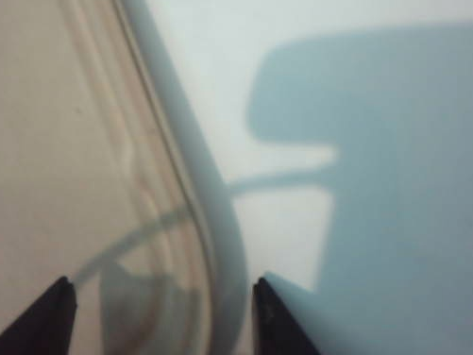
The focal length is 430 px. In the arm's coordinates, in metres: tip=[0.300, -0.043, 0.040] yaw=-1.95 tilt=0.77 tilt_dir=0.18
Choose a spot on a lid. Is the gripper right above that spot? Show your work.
Lid: at (20, 138)
Going straight down, the gripper lands at: (208, 273)
Error right in the image ≈ -0.074 m
Error up in the image ≈ 0.036 m
Image right, in the arm's axes = (cos(yaw), sin(yaw)) = (cos(-1.95), sin(-1.95)) = (-0.370, -0.929)
Image up, in the arm's axes = (-sin(yaw), cos(yaw)) = (0.929, -0.370)
Move = error right * image right + error up * image up = -0.074 * (-0.370, -0.929) + 0.036 * (0.929, -0.370) = (0.061, 0.055) m
New position = tip + move = (0.300, -0.043) + (0.061, 0.055) = (0.361, 0.012) m
Distance to move = sqrt(0.061^2 + 0.055^2) = 0.082 m
Lined up (within 0.02 m)? 0.082 >= 0.02, so no
